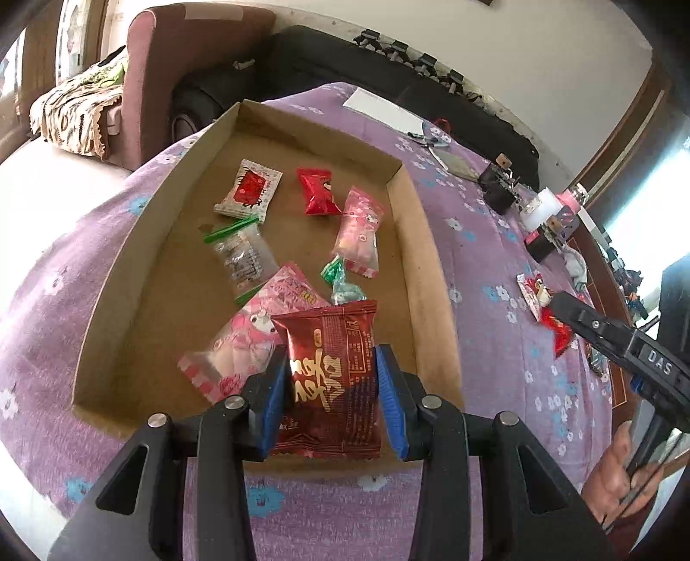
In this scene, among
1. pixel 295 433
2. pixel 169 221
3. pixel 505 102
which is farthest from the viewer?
pixel 505 102

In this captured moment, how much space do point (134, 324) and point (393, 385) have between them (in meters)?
0.139

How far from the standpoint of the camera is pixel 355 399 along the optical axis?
0.337 feet

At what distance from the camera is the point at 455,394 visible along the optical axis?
0.145 m

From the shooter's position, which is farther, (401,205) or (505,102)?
(505,102)

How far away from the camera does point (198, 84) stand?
0.843 meters

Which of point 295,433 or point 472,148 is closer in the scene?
point 295,433

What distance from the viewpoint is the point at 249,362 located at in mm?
125

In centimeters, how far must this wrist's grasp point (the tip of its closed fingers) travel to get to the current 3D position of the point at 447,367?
8.6

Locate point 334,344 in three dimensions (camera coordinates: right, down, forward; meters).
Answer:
(0.001, 0.027, 0.114)

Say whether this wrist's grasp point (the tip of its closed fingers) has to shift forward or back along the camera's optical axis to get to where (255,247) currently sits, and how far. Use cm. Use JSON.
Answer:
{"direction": "forward", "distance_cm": 2.7}

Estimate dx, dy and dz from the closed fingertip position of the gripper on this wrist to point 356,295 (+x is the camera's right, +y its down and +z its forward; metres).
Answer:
(0.016, -0.026, 0.042)

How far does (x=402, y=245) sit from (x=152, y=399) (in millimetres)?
236

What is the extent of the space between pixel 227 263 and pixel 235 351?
0.184 ft

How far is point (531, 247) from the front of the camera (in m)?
0.408

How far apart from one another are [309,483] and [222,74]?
1503 millimetres

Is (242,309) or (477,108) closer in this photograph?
(242,309)

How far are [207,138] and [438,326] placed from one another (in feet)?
0.782

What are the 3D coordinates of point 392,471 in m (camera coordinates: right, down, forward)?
(0.038, 0.119, 0.134)

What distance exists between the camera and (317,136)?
26.3cm

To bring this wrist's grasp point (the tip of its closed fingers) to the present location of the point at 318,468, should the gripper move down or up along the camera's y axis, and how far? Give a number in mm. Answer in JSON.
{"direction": "down", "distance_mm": 68}

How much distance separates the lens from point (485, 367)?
211mm

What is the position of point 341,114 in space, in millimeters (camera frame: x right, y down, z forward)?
(16, -299, 406)

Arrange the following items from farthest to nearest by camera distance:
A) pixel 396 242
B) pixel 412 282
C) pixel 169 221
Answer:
pixel 396 242 → pixel 412 282 → pixel 169 221

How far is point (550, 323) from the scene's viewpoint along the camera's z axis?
31.0 cm

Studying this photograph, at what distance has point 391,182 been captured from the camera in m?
0.297

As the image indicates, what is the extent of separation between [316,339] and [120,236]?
0.154m
